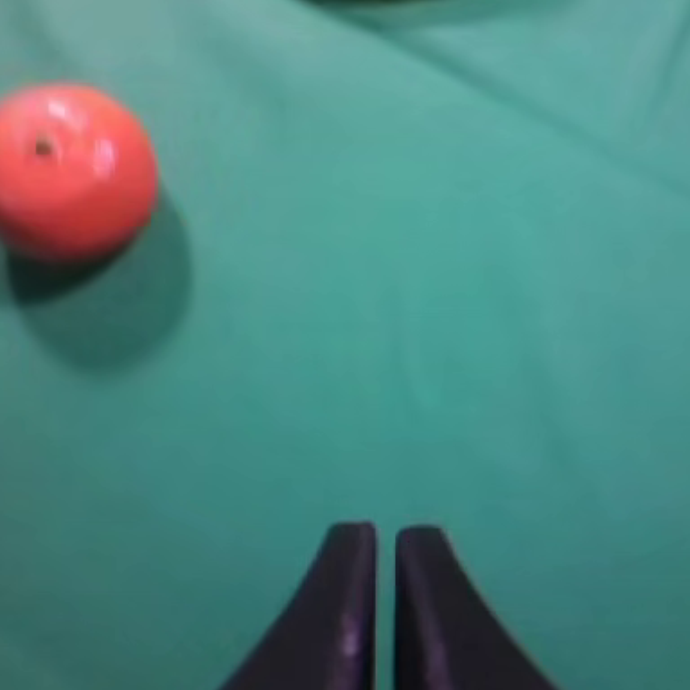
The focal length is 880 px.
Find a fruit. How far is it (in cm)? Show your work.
Pixel: (63, 169)
Edges: (61, 83), (61, 263)
Apparent size = 263 − 83 = 180 px
Actual size ≈ 7.2 cm
Distance from the camera = focal length × actual size ÷ apparent size = 880 × 7.2 ÷ 180 = 35.2 cm
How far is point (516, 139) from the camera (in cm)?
41.2
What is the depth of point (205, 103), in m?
0.416
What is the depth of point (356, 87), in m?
0.418
